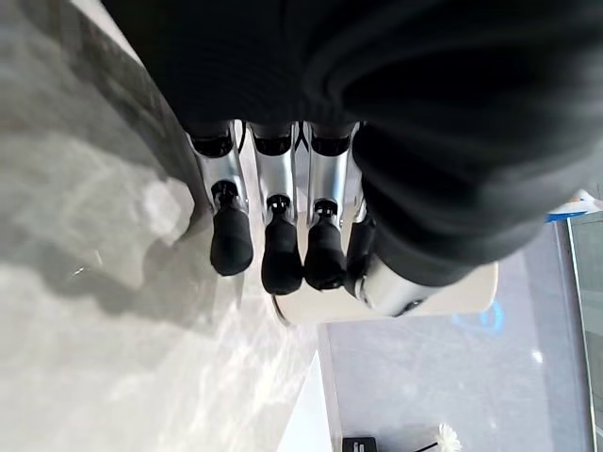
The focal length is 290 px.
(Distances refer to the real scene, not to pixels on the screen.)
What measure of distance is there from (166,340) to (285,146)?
0.088 meters

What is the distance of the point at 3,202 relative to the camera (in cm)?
5.5

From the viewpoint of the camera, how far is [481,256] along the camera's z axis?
65 mm

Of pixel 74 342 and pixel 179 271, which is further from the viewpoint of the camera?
pixel 179 271

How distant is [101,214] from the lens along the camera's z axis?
7.7cm

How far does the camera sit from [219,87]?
71 millimetres

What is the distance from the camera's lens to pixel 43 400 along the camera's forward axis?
0.059 m

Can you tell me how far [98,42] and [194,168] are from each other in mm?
50

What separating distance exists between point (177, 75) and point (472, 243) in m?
0.077

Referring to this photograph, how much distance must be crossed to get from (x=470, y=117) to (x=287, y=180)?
0.338 ft

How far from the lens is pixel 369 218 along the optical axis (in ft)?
0.430

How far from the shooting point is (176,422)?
3.90 inches

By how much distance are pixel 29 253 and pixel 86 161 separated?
0.027 meters

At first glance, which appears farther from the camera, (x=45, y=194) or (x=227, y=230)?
(x=227, y=230)

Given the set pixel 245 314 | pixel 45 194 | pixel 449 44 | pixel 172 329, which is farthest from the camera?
pixel 245 314

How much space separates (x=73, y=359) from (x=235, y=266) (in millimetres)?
56

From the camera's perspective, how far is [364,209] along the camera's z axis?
0.132 meters

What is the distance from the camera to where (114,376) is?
7.7 centimetres

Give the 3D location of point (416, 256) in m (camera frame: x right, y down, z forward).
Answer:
(0.027, 0.003, 0.073)

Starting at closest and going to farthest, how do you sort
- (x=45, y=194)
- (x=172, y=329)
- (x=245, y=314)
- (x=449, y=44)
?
(x=449, y=44) → (x=45, y=194) → (x=172, y=329) → (x=245, y=314)

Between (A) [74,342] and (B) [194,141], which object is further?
(B) [194,141]

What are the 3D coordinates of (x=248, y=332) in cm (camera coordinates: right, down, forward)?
(-3.3, 5.0, 16.3)

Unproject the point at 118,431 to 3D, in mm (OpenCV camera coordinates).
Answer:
(-49, 49, 77)
